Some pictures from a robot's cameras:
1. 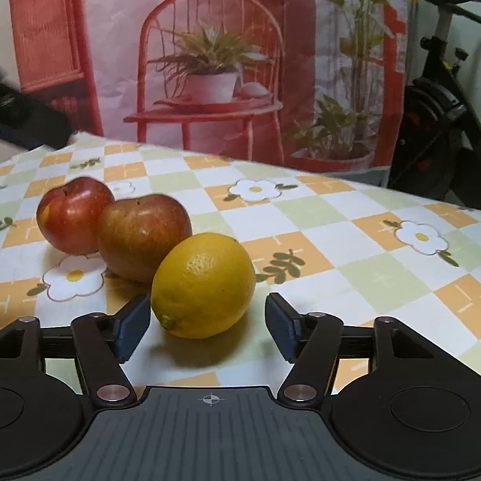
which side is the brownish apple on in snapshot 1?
left
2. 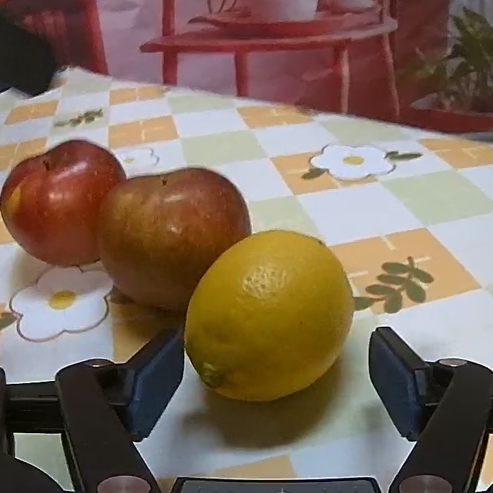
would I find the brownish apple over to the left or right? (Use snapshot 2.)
left
